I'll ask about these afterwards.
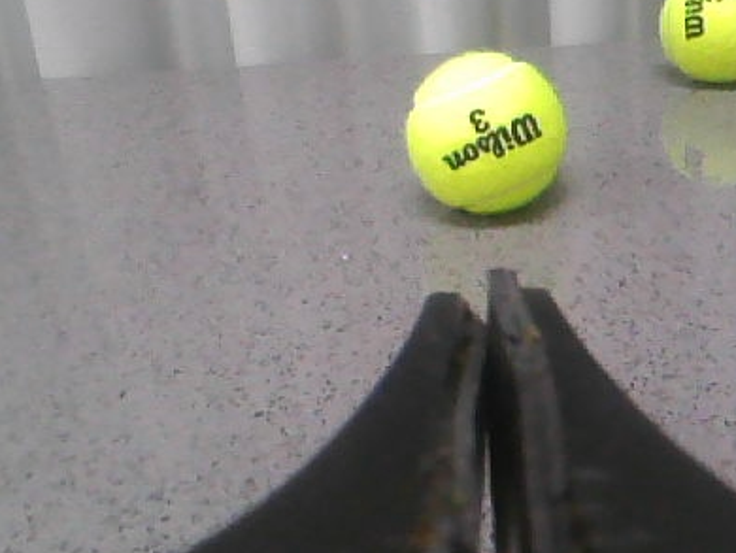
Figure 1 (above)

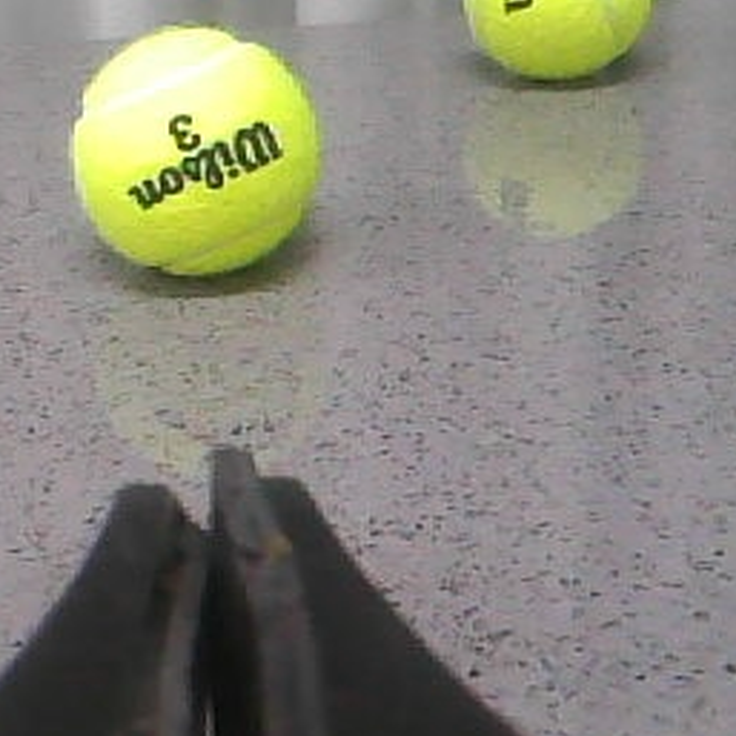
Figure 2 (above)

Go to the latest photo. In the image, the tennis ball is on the left.
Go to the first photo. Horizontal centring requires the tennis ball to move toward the left.
